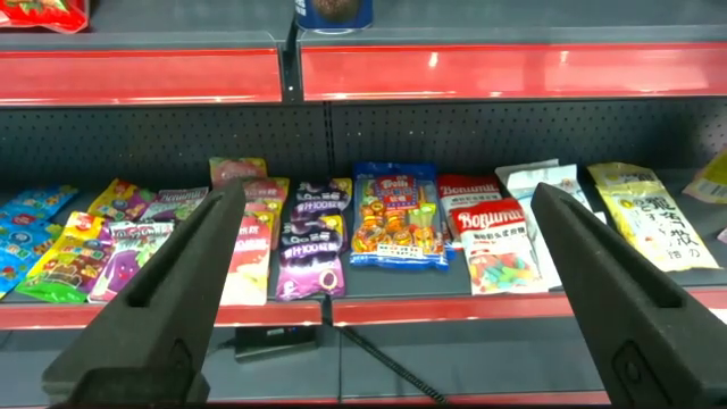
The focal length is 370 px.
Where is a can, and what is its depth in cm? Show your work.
Position in the image: (334, 18)
Edge pixels: (297, 17), (372, 17)
Size in pixels = 372 - 297 = 75 px
Actual size ≈ 5.9 cm
Distance = focal length · actual size / size in pixels = 370 · 5.9 / 75 = 29.1 cm
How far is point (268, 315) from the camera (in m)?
0.581
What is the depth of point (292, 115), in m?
0.685
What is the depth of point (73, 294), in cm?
59.7
